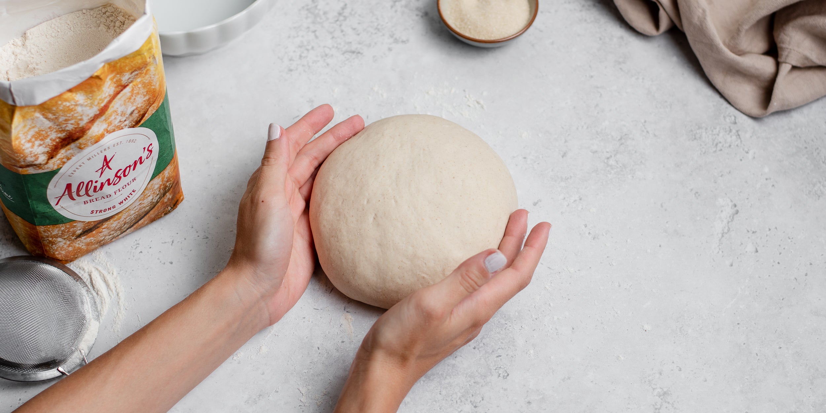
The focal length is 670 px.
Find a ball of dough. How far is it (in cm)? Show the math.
Position in the image: (407, 206)
Edge pixels: (318, 257), (496, 154)
Apparent span = sqrt((496 - 318)^2 + (257 - 154)^2) = 206 px
Actual span ≈ 15.7 cm
Distance from the camera = focal length * actual span / apparent span = 670 * 15.7 / 206 = 51.1 cm
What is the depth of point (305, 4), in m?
0.680
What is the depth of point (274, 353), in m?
0.528
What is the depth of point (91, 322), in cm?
52.3
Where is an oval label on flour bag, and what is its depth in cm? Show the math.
Position in the image: (105, 175)
Edge pixels: (55, 210), (157, 139)
Apparent span = sqrt((157 - 55)^2 + (210 - 139)^2) = 124 px
Actual span ≈ 8.7 cm
Distance from the camera = focal length * actual span / apparent span = 670 * 8.7 / 124 = 47.0 cm
